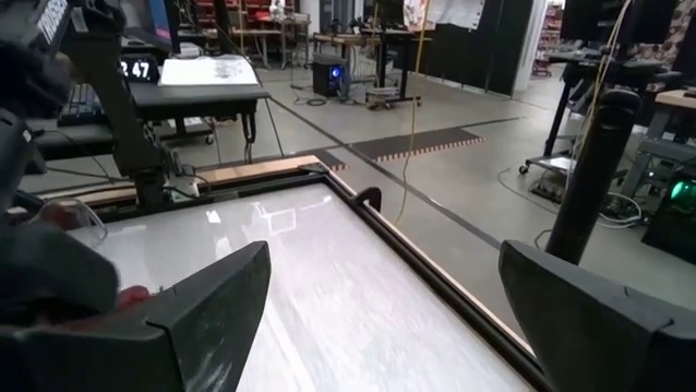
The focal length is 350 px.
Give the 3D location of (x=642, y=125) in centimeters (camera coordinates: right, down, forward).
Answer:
(217.8, -52.6, 257.3)

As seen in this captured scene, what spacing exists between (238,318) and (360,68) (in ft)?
19.676

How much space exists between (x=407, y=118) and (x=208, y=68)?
367.9cm

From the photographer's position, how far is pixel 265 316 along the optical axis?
0.477 metres

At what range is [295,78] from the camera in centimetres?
627.7

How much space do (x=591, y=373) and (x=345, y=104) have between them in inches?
205.87

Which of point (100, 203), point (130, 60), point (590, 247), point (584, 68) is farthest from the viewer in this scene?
point (584, 68)

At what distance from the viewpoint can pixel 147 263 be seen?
1.860 feet

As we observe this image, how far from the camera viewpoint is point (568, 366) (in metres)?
0.077

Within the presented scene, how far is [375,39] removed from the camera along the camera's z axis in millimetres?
4775

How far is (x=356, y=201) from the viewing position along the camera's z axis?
0.736 m

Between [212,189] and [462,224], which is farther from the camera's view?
[462,224]

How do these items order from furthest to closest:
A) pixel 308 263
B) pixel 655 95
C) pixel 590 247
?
pixel 655 95, pixel 590 247, pixel 308 263

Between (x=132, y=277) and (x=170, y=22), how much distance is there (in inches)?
28.22

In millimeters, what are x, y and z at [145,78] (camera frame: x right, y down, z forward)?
(-613, -357, 1074)

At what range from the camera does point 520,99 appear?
217.55 inches

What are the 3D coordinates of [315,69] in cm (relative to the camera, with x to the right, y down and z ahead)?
(-48.1, -190.2, 533.5)

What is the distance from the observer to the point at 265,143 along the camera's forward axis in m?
3.530

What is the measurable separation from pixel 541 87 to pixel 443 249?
5286 mm

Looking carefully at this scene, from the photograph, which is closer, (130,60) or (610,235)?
(130,60)

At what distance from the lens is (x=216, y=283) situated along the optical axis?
0.077m

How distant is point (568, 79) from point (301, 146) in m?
2.500
